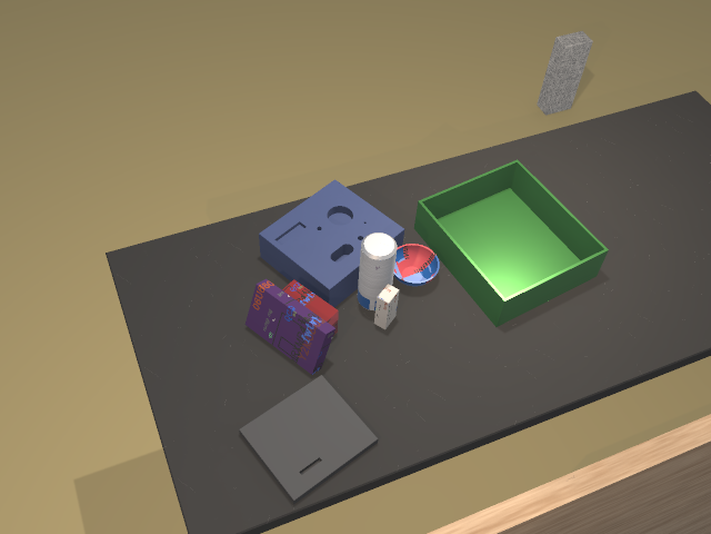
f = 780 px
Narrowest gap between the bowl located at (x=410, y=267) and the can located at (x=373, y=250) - 1.4 cm
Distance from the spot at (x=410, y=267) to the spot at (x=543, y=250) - 23.2 cm
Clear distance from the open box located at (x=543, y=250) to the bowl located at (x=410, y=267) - 1.8 cm
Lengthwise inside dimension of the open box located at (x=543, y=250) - 22.6 cm
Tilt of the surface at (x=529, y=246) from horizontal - 0°
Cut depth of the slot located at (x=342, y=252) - 2.6 cm
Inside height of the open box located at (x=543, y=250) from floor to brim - 6.4 cm
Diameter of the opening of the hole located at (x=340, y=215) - 4.3 cm
